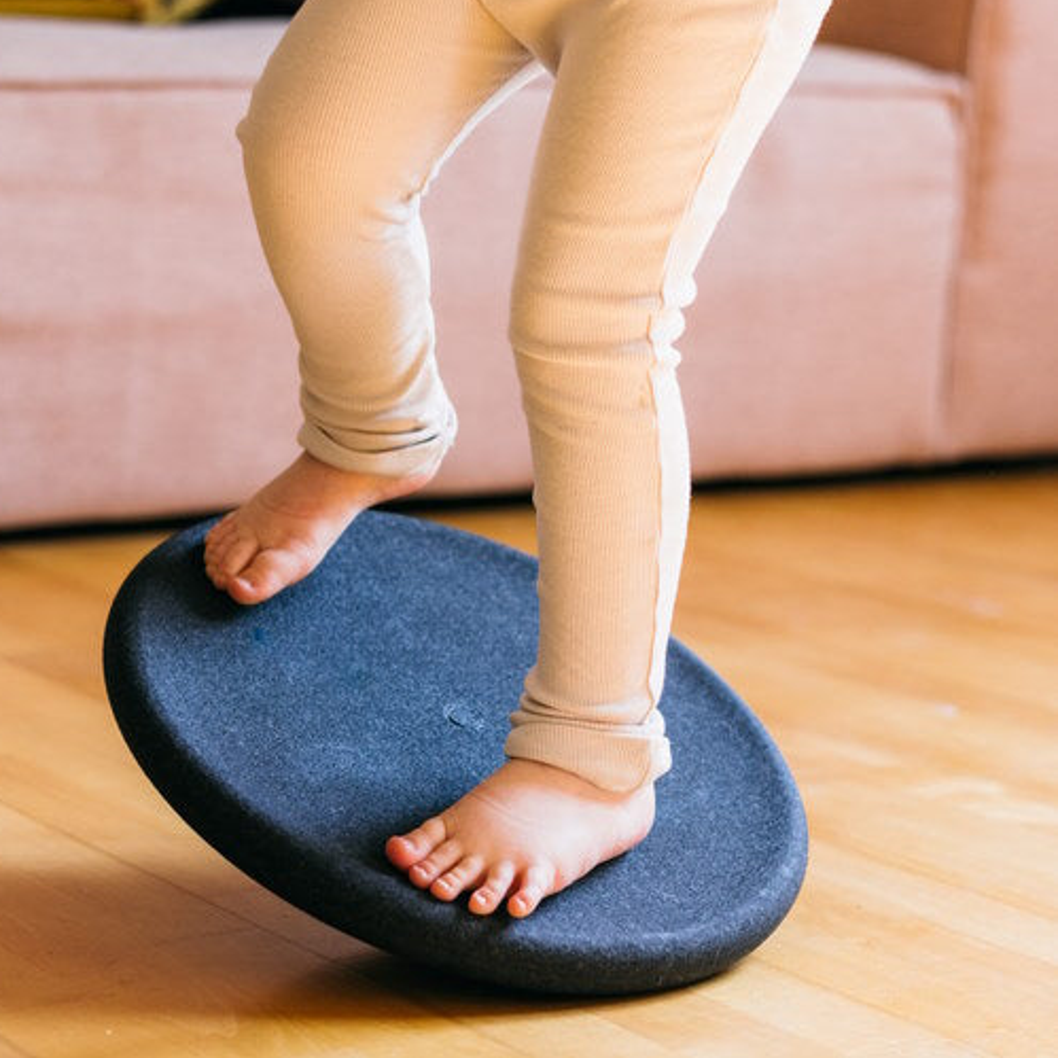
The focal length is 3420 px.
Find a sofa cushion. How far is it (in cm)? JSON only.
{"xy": [834, 278], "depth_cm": 309.3}
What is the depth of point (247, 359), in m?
2.79
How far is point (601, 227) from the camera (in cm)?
184.3
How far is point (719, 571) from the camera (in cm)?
279.6
